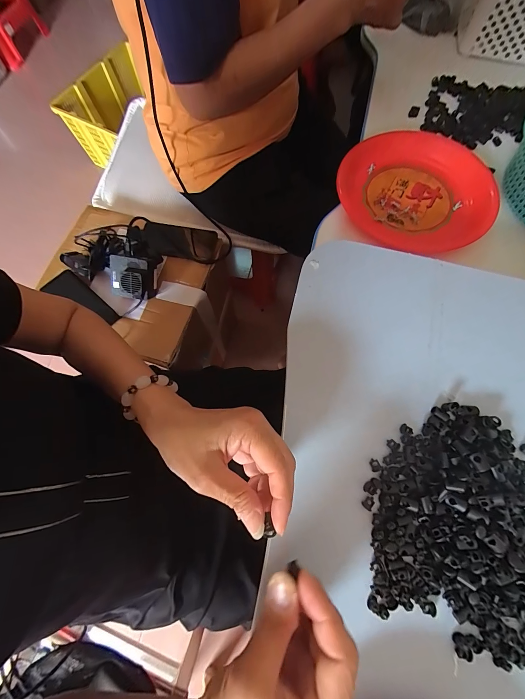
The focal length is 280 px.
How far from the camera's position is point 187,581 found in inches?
14.31

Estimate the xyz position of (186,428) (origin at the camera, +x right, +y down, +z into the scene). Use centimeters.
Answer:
(-6.0, 6.2, 22.1)

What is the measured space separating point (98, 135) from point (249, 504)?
1269 millimetres

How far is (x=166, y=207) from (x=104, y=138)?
598mm

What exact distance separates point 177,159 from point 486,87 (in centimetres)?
57.1

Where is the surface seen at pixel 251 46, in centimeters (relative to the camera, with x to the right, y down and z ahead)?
(-1.4, -39.3, 36.2)

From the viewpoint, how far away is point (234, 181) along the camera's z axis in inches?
23.78

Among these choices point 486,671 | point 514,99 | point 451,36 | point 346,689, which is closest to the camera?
point 346,689

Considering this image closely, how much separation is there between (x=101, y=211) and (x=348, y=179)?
0.542 metres

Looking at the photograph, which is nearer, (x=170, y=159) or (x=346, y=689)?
(x=346, y=689)

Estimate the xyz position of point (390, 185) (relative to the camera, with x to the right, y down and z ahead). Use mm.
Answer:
(200, -255, 436)

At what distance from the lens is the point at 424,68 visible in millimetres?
499

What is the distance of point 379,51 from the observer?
19.94 inches

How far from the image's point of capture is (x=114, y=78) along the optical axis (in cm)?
105.8

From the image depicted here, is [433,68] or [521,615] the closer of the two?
[521,615]

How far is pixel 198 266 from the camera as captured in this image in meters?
0.600

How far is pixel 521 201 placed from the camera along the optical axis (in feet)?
1.307

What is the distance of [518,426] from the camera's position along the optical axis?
0.905ft

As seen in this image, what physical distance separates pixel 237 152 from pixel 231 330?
1.864ft

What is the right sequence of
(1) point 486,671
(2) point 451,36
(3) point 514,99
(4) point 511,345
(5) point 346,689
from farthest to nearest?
(2) point 451,36, (3) point 514,99, (4) point 511,345, (1) point 486,671, (5) point 346,689

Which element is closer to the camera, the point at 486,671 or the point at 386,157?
the point at 486,671

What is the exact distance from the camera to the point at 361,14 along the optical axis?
365 mm

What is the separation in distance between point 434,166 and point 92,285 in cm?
64.6
